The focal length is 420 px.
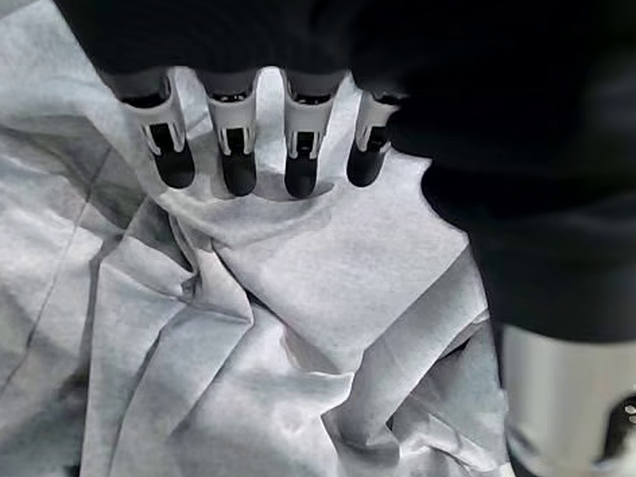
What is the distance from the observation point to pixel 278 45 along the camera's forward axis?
0.071 metres

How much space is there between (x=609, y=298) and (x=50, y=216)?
20.7 cm

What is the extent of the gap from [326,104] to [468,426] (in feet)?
0.835

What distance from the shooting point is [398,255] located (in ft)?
0.695

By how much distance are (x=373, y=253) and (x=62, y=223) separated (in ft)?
0.481

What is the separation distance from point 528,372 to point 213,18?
8.0cm

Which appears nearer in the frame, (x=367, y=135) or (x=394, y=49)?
(x=394, y=49)

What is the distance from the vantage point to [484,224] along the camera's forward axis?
63 mm

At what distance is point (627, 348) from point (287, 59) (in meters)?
0.072

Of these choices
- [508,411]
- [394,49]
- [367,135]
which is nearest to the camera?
[394,49]

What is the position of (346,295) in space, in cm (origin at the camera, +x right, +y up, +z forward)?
(1.4, -2.9, 21.1)

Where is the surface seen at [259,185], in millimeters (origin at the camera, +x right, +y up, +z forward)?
(-26, 23, 190)

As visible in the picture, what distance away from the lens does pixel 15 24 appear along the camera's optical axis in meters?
0.199

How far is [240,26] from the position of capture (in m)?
0.069

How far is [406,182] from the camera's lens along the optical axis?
196mm

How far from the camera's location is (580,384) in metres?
0.071

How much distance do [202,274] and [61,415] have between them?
3.21 inches

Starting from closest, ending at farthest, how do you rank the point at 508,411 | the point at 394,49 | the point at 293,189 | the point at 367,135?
the point at 394,49 → the point at 508,411 → the point at 367,135 → the point at 293,189

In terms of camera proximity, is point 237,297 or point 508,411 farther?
point 237,297

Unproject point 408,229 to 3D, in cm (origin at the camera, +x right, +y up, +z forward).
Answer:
(4.3, 0.4, 20.6)

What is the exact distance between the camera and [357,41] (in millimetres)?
59

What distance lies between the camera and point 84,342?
0.163m

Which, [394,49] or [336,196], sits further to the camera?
[336,196]
